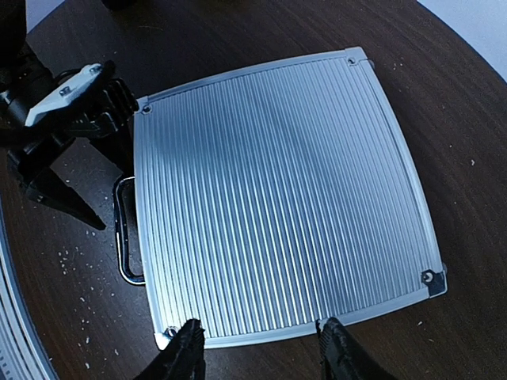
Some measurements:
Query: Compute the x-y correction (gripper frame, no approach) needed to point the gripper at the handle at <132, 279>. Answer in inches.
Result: 4.9 in left, then 3.4 in down
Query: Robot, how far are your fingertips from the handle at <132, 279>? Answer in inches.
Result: 7.4 in
